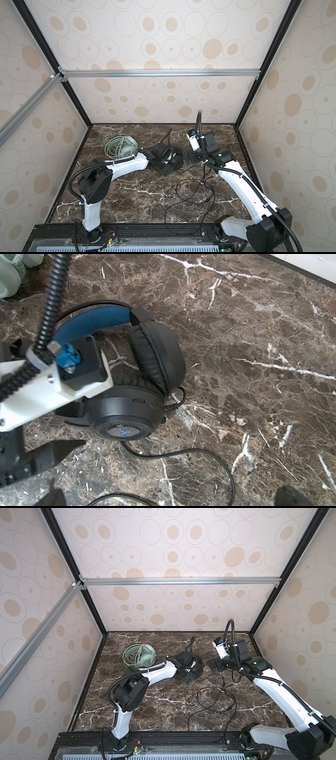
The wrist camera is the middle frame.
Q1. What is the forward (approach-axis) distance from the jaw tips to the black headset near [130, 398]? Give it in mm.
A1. 141 mm

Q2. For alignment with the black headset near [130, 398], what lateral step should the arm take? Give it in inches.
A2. 1.7 in to the left

